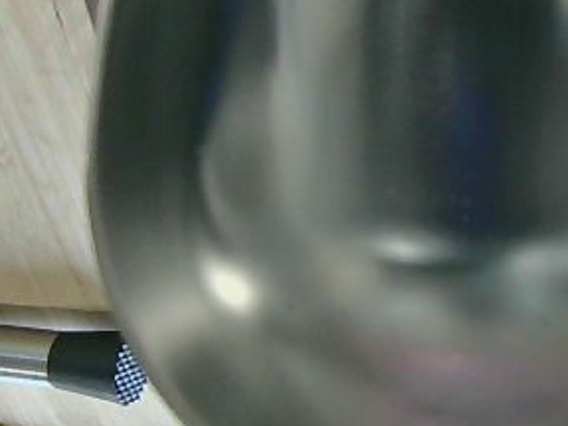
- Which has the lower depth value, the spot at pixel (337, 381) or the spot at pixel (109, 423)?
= spot at pixel (337, 381)
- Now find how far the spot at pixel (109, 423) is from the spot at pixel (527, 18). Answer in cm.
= 39.4
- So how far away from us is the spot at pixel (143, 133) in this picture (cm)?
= 14.2
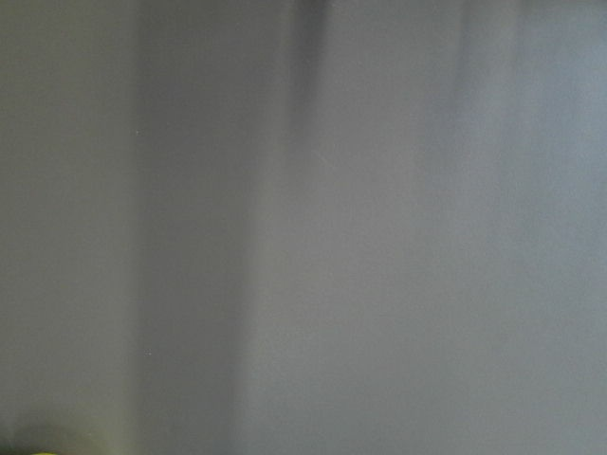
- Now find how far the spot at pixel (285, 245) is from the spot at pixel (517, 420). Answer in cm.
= 23.5
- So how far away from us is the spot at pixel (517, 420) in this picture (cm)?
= 35.3
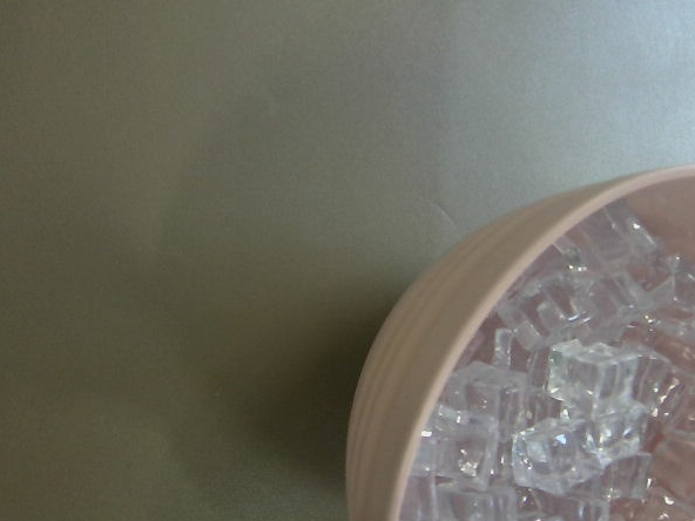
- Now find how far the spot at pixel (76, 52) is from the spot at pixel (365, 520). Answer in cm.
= 16.6
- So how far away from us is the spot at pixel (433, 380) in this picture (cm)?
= 13.6
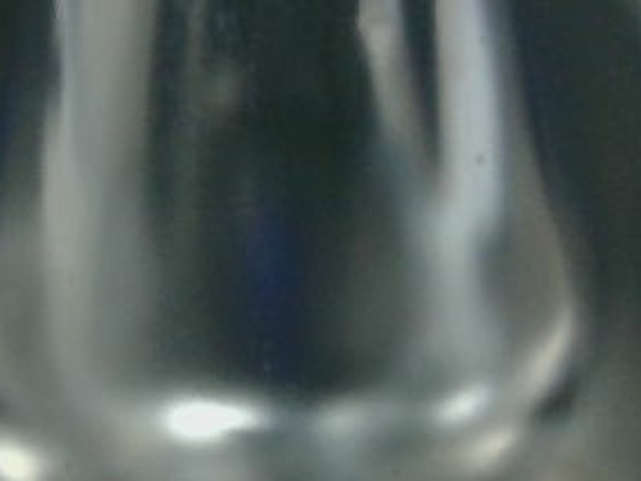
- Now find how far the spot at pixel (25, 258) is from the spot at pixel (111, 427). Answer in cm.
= 2.1
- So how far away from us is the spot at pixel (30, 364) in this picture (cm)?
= 10.9
